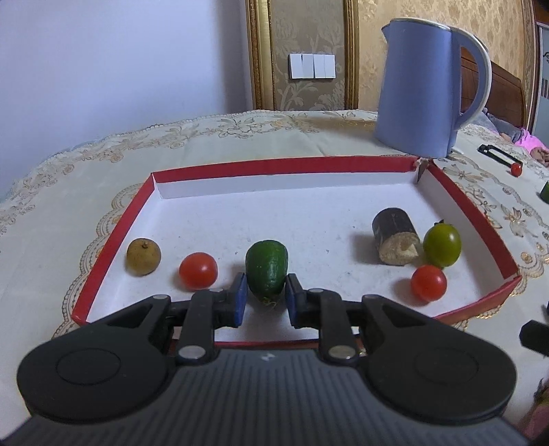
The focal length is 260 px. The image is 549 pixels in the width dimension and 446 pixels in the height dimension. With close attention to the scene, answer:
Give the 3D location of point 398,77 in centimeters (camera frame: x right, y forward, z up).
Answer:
(20.1, 31.5, 21.7)

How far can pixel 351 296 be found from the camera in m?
0.161

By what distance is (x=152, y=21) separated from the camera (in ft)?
1.881

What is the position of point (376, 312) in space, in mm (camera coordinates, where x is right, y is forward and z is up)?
(38, 79, -33)

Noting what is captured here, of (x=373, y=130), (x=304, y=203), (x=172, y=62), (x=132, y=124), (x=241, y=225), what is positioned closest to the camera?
(x=241, y=225)

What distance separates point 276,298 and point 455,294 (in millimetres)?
137

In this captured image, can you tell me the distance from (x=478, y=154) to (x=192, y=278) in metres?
0.536

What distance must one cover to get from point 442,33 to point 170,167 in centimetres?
45.7

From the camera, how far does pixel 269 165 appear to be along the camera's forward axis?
25.6 centimetres

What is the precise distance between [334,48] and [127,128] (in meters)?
0.759

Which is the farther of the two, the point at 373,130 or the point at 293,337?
the point at 373,130

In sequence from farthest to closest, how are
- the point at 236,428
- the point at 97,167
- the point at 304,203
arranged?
1. the point at 97,167
2. the point at 304,203
3. the point at 236,428

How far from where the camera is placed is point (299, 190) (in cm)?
26.2

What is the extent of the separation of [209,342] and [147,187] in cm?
21.3

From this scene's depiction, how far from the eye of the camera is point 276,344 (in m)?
0.108

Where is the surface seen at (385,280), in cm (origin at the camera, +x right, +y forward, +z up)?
(8.5, 16.9, -4.6)

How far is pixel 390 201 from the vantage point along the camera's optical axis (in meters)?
0.243

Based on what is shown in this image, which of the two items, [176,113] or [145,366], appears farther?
[176,113]

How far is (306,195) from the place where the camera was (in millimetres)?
256

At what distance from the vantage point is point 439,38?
0.789 feet

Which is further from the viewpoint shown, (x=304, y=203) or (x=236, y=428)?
(x=304, y=203)

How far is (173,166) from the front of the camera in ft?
1.119

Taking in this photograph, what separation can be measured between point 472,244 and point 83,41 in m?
1.050
